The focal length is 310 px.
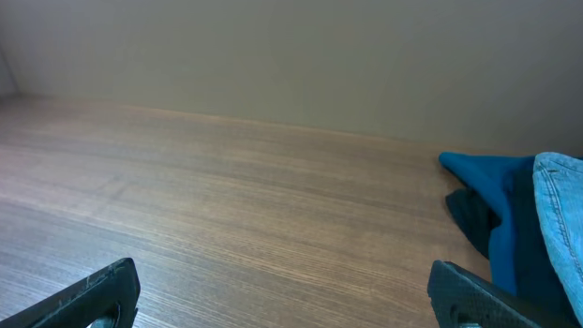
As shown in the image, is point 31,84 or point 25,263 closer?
point 25,263

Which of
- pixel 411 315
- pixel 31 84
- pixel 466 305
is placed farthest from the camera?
pixel 31 84

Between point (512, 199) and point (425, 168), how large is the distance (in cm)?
15.0

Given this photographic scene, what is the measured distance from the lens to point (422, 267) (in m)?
0.33

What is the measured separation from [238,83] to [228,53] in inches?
2.48

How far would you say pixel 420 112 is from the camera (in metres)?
0.56

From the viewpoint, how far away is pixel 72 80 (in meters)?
0.78

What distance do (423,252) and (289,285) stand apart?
160 millimetres

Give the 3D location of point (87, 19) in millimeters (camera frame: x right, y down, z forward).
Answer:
(-460, -327, 678)

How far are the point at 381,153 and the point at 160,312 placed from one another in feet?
1.40

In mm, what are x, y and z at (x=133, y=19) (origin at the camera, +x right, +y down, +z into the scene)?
(-337, -310, 643)

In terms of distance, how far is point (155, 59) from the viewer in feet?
2.22

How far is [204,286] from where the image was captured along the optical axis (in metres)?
0.31

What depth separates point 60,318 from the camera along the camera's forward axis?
63 millimetres

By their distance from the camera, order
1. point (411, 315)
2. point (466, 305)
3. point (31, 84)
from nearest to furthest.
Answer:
point (466, 305)
point (411, 315)
point (31, 84)

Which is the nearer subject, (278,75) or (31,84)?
(278,75)

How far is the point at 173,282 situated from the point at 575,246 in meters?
0.40

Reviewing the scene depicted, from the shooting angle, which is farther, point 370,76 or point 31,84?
point 31,84

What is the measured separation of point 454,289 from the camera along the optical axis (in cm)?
8.3

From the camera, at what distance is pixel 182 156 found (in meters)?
0.54

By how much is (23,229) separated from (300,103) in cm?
47.8

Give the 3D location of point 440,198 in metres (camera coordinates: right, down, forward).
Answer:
(0.215, 0.049, 0.438)

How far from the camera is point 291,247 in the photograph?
352 mm
